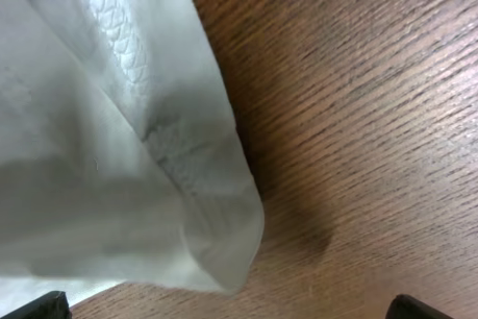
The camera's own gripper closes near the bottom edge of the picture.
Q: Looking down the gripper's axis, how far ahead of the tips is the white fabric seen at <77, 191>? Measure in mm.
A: 16 millimeters
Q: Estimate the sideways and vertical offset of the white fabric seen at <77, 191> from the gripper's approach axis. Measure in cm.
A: 4.3 centimeters to the left; 3.0 centimeters up
